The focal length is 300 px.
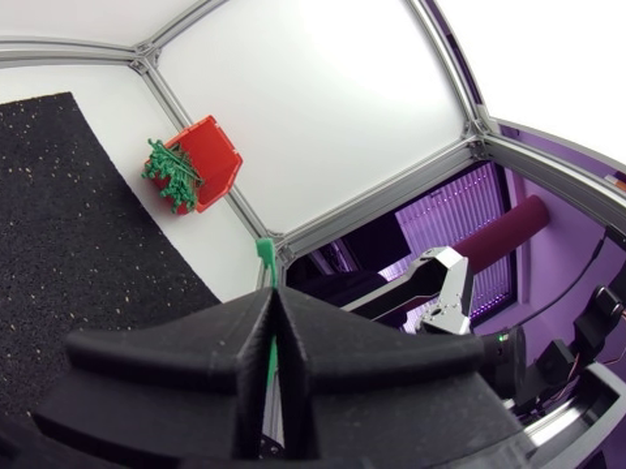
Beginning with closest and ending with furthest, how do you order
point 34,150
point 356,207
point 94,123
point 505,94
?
1. point 34,150
2. point 94,123
3. point 505,94
4. point 356,207

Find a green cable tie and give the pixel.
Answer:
[264,253]

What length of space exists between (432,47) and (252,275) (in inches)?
31.91

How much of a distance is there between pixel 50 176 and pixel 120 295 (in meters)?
0.185

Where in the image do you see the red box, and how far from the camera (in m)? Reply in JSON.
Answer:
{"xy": [210, 154], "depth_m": 0.664}

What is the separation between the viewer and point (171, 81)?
0.676 m

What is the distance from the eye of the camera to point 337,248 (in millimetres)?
2131

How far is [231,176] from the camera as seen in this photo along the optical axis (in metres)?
0.601

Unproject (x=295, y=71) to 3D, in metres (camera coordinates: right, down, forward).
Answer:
(-0.036, -0.429, 0.693)

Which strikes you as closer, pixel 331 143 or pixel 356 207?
pixel 331 143

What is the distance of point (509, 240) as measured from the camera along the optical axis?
226.1 centimetres

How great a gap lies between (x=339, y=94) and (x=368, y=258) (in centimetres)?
160.6

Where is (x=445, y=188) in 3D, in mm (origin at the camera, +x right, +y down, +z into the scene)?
(1349, -440, 2758)

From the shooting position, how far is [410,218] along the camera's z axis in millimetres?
2910

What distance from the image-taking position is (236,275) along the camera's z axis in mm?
673

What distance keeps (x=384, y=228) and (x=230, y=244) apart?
1571 mm

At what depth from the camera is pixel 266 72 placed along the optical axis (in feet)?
2.261

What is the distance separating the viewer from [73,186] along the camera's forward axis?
0.299m

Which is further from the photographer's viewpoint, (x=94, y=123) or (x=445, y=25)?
(x=445, y=25)
